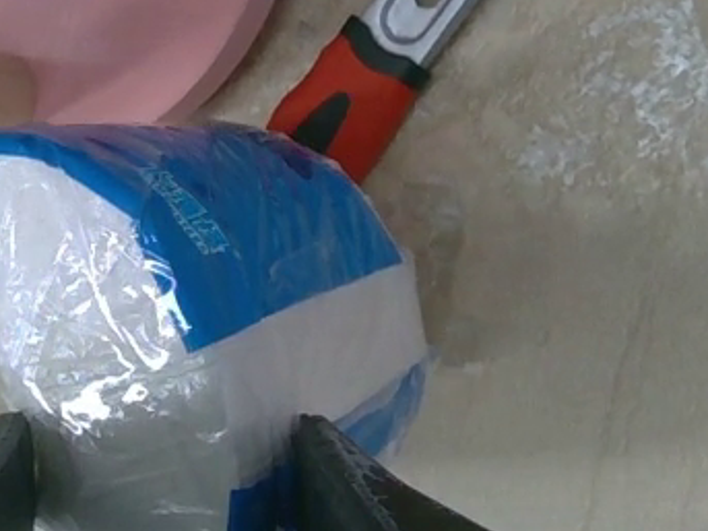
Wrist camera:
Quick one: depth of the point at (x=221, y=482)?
0.127 metres
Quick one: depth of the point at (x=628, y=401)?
0.257 metres
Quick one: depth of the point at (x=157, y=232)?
0.127 metres
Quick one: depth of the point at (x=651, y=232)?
0.250 metres
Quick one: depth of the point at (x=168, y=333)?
0.125 metres
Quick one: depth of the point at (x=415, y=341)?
0.209 metres
